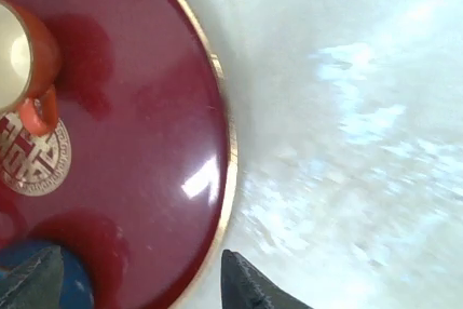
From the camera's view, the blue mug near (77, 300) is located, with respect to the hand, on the left.
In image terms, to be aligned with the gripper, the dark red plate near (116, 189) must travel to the right.
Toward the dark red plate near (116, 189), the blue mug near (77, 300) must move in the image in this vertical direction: up.
